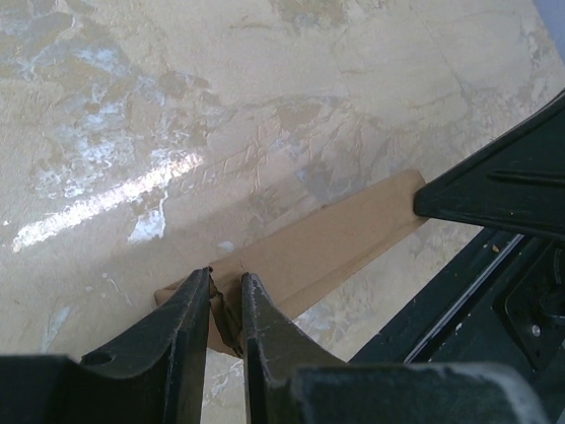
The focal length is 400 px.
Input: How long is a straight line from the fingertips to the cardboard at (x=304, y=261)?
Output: Looks like 3.5 cm.
